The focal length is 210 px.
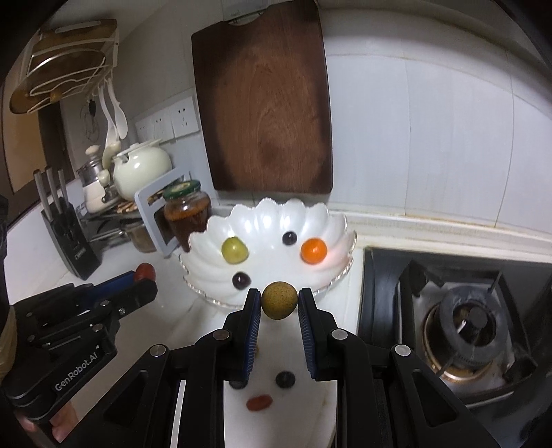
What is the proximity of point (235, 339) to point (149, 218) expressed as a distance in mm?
393

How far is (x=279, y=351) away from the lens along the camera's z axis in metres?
0.243

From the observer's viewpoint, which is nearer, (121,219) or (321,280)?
(321,280)

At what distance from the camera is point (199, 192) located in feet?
1.318

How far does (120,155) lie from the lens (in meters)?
0.344

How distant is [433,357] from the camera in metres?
0.175

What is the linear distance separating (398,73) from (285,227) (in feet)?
1.260

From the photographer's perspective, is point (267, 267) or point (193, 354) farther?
point (267, 267)

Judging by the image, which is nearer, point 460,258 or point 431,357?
point 431,357

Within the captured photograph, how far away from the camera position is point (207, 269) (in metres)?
0.356

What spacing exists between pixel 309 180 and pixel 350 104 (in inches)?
6.45

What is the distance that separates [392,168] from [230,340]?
1.291ft

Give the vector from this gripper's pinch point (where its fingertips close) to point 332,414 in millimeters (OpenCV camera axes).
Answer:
(55, 153, 34)

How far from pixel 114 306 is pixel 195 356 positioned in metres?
0.080

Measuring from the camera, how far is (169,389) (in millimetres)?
53

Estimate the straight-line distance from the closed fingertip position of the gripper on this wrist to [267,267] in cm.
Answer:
24.4

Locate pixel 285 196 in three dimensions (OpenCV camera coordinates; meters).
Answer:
(0.015, -0.087, 0.459)

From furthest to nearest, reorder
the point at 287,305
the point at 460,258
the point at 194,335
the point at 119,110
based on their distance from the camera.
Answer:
the point at 119,110 > the point at 460,258 > the point at 194,335 > the point at 287,305

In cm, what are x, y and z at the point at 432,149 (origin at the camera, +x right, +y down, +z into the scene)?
(28.2, -16.1, 29.1)

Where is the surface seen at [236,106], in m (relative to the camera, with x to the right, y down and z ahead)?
(-0.082, -0.250, 0.347)

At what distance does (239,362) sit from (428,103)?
431 millimetres

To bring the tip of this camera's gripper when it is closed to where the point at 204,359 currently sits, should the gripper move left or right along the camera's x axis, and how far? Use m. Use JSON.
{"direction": "left", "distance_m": 0.027}

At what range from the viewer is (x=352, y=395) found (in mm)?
46

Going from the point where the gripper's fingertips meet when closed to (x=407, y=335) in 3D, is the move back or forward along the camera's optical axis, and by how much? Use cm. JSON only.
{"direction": "forward", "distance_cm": 5.8}

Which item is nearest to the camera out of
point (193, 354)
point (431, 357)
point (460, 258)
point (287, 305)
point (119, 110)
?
point (193, 354)

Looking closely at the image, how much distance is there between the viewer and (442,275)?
0.774ft

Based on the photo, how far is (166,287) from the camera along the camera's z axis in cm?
36.3
